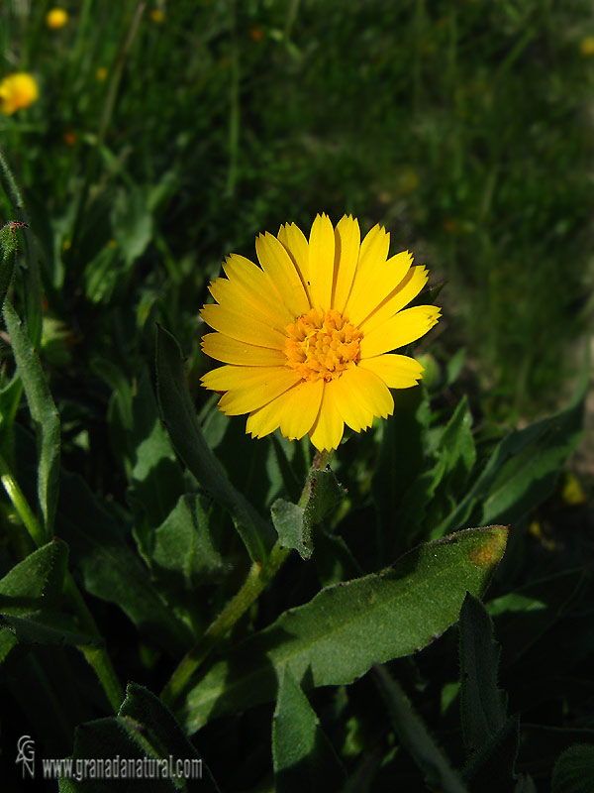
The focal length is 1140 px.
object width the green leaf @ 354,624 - 1cm
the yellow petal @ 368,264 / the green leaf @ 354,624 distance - 5cm
